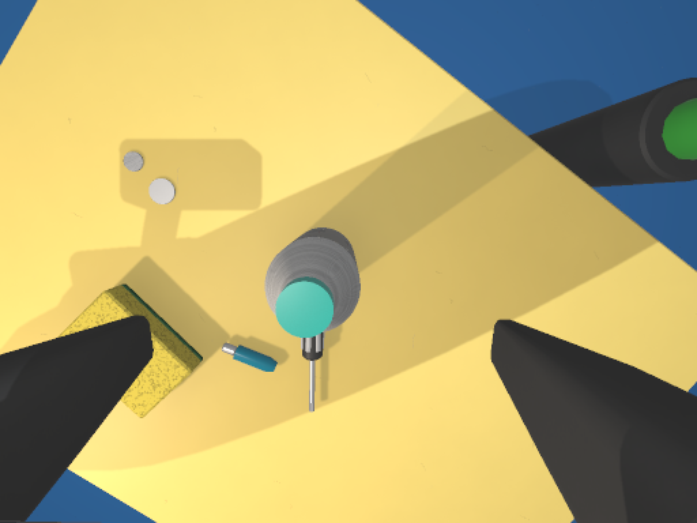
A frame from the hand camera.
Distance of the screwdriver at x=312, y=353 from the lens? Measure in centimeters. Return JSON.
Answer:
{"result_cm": 37}
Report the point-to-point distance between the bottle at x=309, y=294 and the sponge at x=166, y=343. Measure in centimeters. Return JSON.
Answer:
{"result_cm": 23}
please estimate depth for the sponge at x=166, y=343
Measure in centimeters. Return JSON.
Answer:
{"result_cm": 36}
